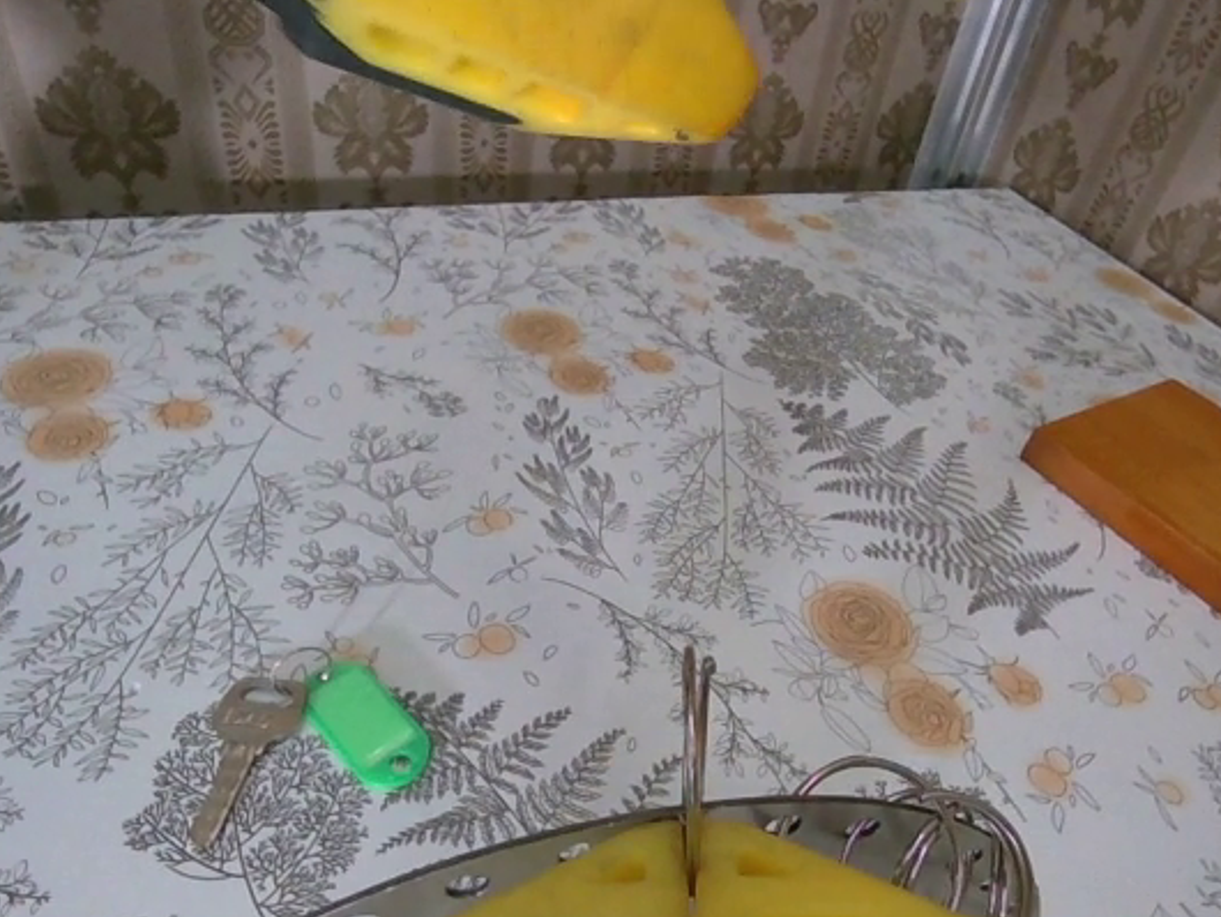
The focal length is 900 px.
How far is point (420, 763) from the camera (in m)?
0.26
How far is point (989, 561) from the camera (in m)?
0.36
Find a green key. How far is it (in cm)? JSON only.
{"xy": [355, 713], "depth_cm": 26.0}
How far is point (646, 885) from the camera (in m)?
0.08
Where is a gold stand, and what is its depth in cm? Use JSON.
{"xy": [1201, 491], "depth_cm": 39.5}
